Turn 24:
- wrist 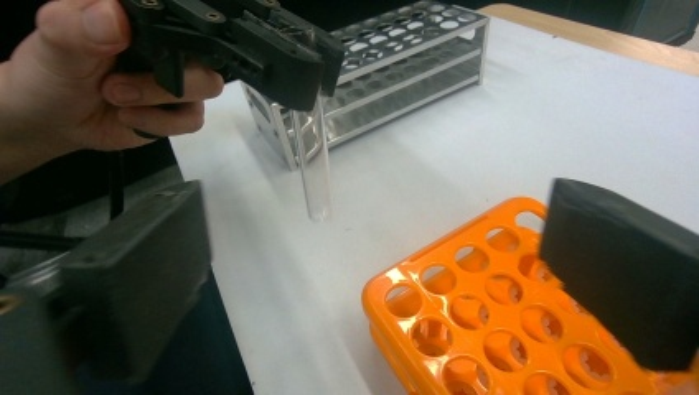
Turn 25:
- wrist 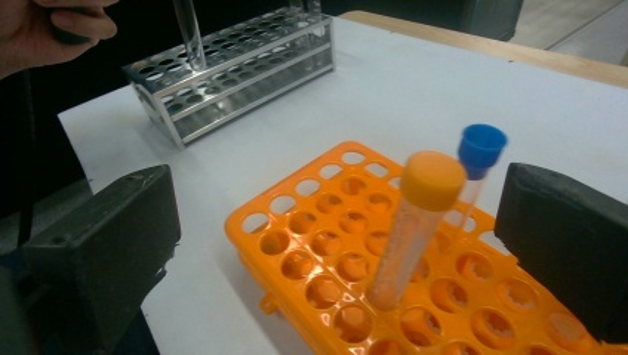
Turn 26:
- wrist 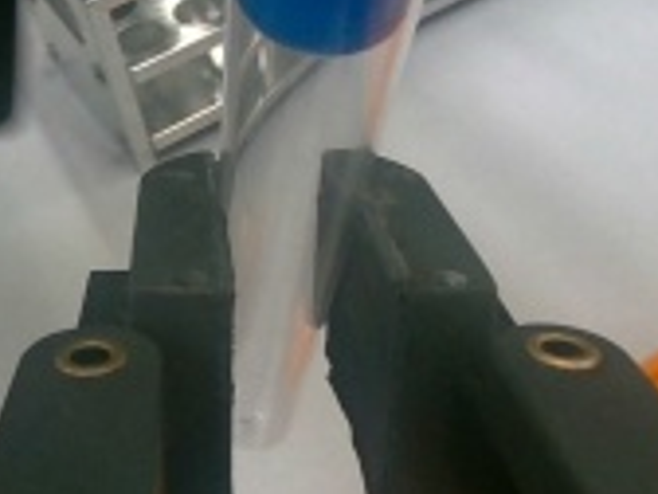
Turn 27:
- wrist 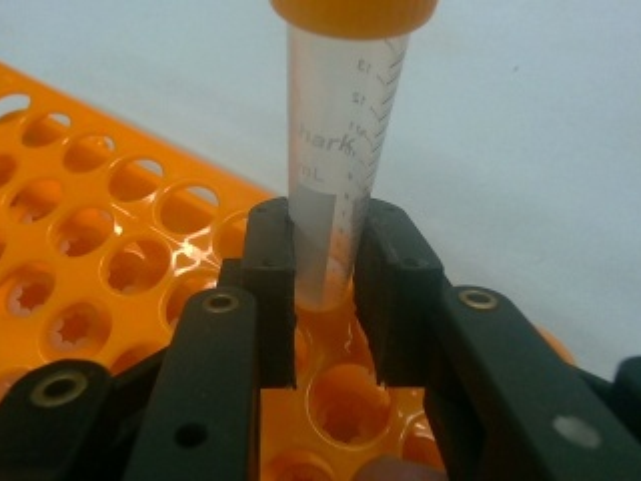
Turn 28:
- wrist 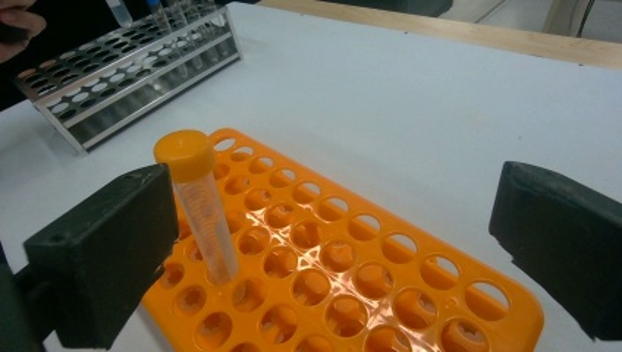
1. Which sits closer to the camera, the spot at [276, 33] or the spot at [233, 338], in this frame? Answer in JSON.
{"value": "spot at [233, 338]"}
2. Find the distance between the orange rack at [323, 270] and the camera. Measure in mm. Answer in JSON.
{"value_mm": 163}
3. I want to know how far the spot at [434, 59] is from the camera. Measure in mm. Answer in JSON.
{"value_mm": 376}
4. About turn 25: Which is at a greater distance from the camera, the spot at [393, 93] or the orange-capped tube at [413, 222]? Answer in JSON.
{"value": "spot at [393, 93]"}
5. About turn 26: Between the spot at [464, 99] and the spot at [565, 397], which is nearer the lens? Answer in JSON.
{"value": "spot at [565, 397]"}
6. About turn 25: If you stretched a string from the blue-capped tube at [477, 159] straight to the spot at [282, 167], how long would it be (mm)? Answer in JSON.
{"value_mm": 218}
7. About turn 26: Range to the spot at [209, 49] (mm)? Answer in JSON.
{"value_mm": 286}
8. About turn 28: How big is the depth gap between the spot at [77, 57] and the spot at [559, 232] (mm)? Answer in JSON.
{"value_mm": 307}
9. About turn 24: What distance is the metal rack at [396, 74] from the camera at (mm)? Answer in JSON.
{"value_mm": 357}
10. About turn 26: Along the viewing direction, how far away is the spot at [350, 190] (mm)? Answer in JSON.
{"value_mm": 83}
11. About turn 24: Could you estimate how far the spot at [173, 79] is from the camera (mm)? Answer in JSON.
{"value_mm": 165}
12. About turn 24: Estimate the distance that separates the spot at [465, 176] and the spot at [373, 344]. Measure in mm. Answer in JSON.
{"value_mm": 164}
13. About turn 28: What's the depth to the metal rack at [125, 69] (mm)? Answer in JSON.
{"value_mm": 374}
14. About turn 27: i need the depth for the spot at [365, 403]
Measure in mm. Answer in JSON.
{"value_mm": 99}
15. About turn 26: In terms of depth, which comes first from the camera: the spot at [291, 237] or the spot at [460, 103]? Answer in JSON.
{"value": "spot at [291, 237]"}
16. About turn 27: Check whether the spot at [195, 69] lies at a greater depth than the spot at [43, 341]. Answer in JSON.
{"value": true}
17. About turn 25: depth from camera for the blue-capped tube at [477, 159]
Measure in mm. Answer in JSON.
{"value_mm": 124}
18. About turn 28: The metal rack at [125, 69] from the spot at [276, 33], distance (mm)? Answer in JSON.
{"value_mm": 235}
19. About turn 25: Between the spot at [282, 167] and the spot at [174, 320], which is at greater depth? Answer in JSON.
{"value": "spot at [282, 167]"}
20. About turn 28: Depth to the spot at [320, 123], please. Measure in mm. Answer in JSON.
{"value_mm": 327}
